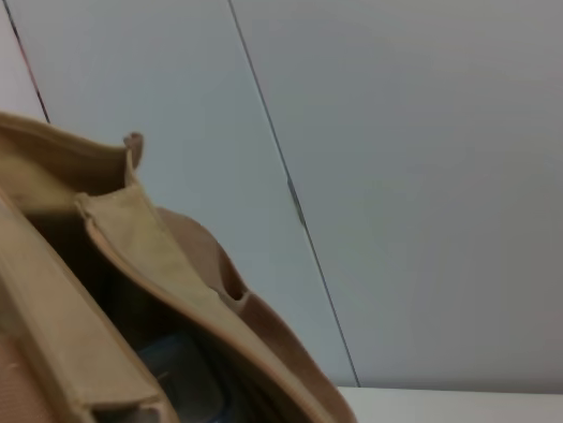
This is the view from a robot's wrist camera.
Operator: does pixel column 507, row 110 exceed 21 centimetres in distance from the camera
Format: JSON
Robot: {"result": true}
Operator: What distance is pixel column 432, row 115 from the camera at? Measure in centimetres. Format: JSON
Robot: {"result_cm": 49.8}
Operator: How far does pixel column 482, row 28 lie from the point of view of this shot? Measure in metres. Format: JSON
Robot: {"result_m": 0.457}
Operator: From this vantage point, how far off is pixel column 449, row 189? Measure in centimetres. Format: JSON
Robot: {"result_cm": 50.6}
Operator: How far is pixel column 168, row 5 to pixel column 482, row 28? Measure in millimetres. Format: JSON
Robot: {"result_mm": 330}
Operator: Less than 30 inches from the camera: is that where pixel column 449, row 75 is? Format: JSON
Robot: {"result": true}
